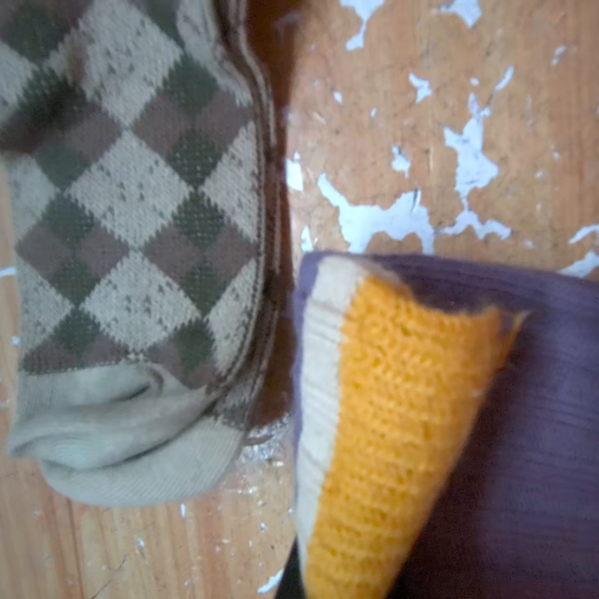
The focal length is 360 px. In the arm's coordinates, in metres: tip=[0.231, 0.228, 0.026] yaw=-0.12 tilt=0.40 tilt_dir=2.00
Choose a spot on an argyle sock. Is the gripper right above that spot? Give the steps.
Argyle sock: at (116, 96)
Where the gripper would land: (346, 493)
Error right in the picture: about -0.059 m
Error up in the picture: about 0.103 m
Picture right, in the arm's axes = (cos(yaw), sin(yaw)) = (cos(-0.12), sin(-0.12)) = (0.993, -0.120)
Picture up, in the arm's axes = (-sin(yaw), cos(yaw)) = (0.120, 0.993)
Move = error right * picture right + error up * picture up = -0.059 * (0.993, -0.120) + 0.103 * (0.120, 0.993) = (-0.046, 0.109) m
New position = tip + move = (0.231, 0.228) + (-0.046, 0.109) = (0.185, 0.337) m
Distance to move = sqrt((-0.046)^2 + 0.109^2) = 0.118 m
Lined up (within 0.02 m)? 0.118 >= 0.02, so no
